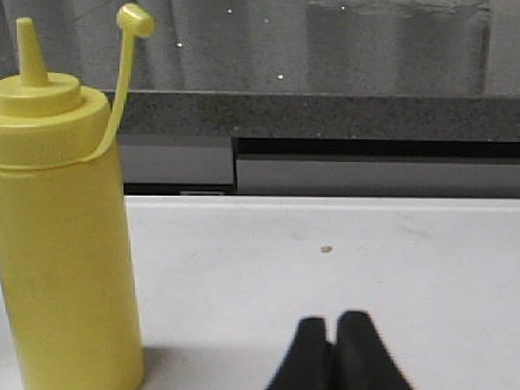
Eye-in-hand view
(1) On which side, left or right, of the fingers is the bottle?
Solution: left
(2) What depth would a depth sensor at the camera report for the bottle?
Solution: 32 cm
